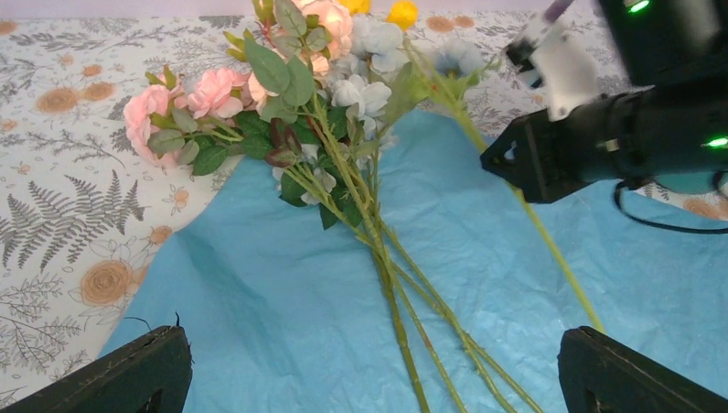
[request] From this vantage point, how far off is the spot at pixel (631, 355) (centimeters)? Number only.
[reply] 7.4
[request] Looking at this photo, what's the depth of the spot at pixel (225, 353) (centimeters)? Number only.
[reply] 29.9
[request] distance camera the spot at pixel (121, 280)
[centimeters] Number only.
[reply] 33.7
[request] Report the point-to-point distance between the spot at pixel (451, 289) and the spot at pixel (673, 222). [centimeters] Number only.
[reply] 26.9
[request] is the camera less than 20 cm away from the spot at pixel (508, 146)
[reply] no
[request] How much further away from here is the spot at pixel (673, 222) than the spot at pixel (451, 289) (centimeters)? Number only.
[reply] 6.1
